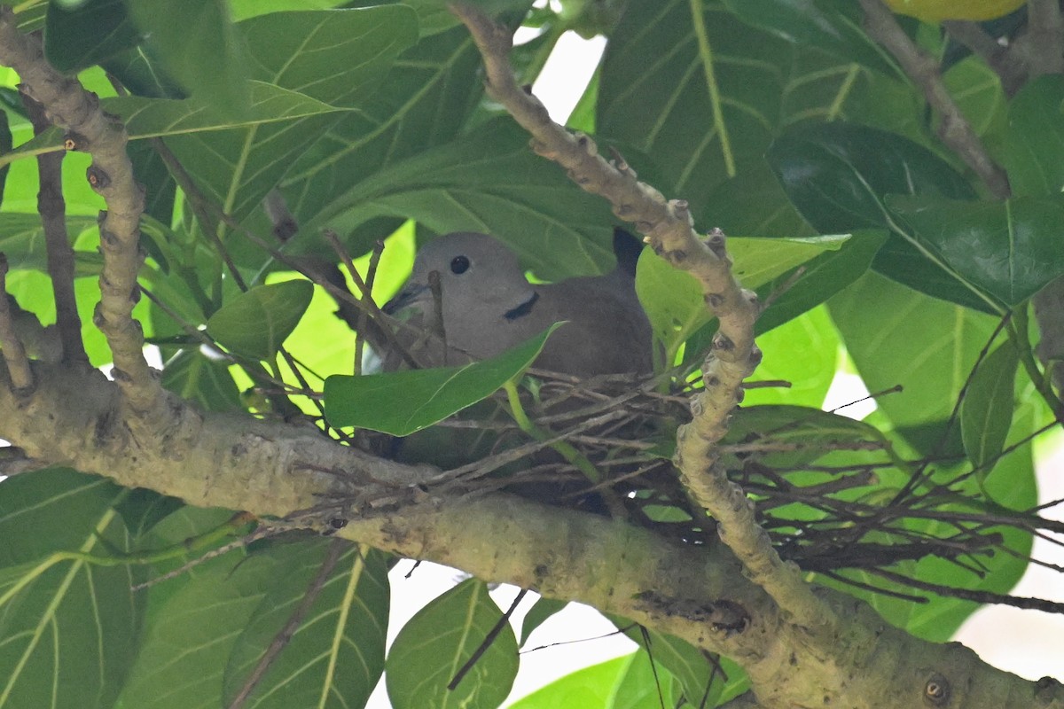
Does the camera see the dark shadowed leaf at [421, 390] from a shorter distance than the large green leaf at [486, 202]? Format: JSON
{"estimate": true}
Which one is more distant from the lens: the surface at [751, 259] or the bird nest? Format: JSON
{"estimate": "bird nest"}
What's the length of the vector from the dark shadowed leaf at [421, 390] to the large green leaf at [486, 202] in centimeters? Format: JSON
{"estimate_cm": 20.1}
What depth would a depth sensor at the camera report for the surface at [927, 393] in centimeters? Format: JSON
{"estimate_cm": 84.6}
What distance is the twig at [57, 241] from the camera at in centimeters? Format: JSON
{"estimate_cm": 64.9}
Please estimate how far the twig at [57, 241] lies from the surface at [751, 259]. Report lengths in centimeters. Format: JSON
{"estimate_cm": 23.8}
